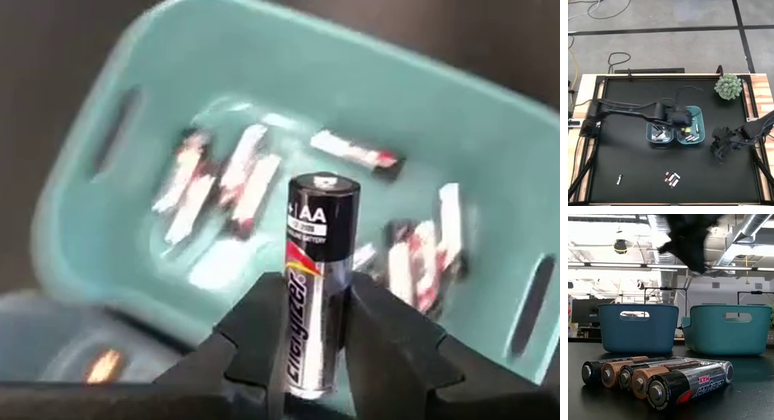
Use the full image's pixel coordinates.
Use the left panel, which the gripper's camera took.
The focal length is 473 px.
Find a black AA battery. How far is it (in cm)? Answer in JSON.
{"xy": [314, 277], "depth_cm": 10.0}
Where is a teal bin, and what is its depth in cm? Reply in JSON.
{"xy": [240, 175], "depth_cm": 25.8}
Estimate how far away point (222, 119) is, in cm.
27.4
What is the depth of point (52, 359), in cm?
25.2
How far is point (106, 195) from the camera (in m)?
0.22
